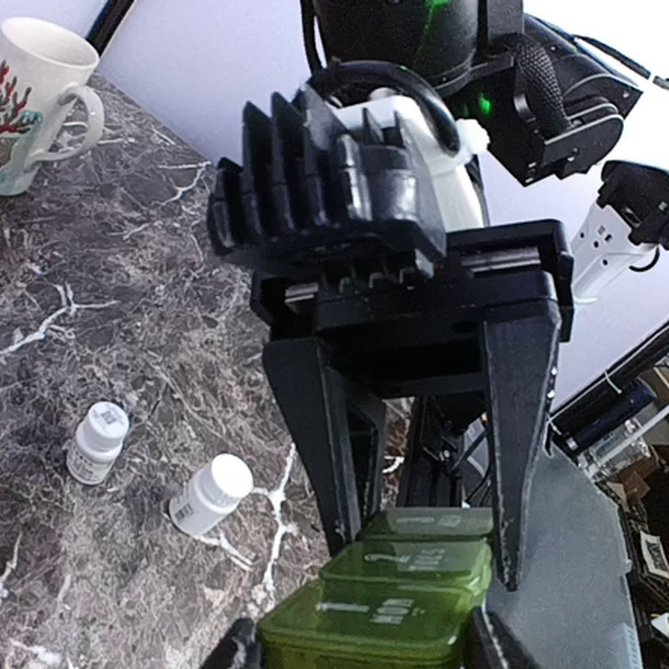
Operator: Would the cream mug get closer to the centre if the camera's view shifted right?
a) no b) yes
Robot: a)
Operator: Splitting the image down the middle and listing items per half, on which half's list, left or right, does the cream mug not appear?
a) left b) right
Robot: b)
Operator: Seen from the wrist camera, if the arm fetches the small white bottle at x=94, y=449 and brings it back to the gripper's starting point, is the trip out a move to the left?
a) no b) yes
Robot: b)
